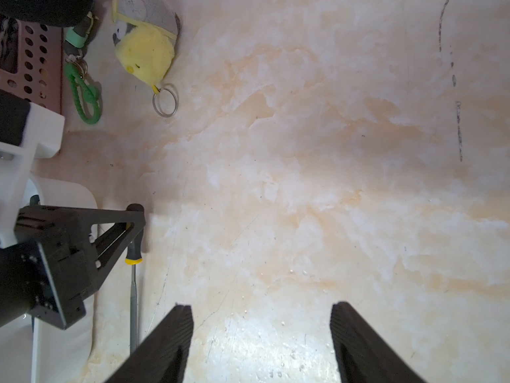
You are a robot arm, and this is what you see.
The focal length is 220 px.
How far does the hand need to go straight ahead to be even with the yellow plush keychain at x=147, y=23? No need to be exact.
8 in.
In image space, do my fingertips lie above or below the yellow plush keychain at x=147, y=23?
Below.
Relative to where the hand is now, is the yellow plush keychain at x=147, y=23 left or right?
Left.
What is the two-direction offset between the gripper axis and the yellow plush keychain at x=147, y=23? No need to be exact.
4 in to the left; 5 in up.
